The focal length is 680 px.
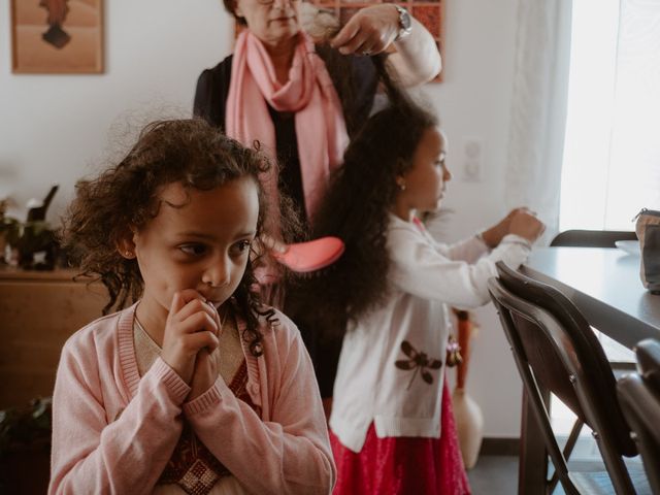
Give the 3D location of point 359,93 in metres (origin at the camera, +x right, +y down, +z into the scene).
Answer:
(0.07, -0.39, 1.69)

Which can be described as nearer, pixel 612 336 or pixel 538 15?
pixel 612 336

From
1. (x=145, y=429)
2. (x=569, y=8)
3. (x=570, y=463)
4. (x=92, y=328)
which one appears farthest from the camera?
(x=569, y=8)

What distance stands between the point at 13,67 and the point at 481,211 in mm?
1844

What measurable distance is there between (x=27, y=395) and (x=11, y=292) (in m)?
0.36

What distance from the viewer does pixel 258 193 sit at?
34.1 inches

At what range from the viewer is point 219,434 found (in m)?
0.74

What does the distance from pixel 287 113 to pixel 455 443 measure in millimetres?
900

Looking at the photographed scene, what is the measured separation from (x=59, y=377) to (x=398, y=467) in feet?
2.91

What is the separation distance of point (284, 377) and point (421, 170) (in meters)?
0.84

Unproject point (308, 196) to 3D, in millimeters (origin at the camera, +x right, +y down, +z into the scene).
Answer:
(-51, -122, 1618)

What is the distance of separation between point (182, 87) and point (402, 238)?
1352 mm

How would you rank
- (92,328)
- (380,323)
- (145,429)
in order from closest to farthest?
(145,429)
(92,328)
(380,323)

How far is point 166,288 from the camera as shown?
0.76 m

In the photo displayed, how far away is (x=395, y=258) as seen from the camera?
153 cm

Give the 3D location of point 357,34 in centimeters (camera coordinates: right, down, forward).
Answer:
(5, -40, 128)

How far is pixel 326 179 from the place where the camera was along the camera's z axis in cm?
162

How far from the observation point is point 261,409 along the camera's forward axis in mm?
823

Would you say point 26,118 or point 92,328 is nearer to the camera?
point 92,328

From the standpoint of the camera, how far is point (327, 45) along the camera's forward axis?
169cm

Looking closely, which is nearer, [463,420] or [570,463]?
[570,463]

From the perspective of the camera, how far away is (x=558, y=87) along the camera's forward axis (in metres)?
2.39

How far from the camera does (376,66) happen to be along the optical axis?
1.63m
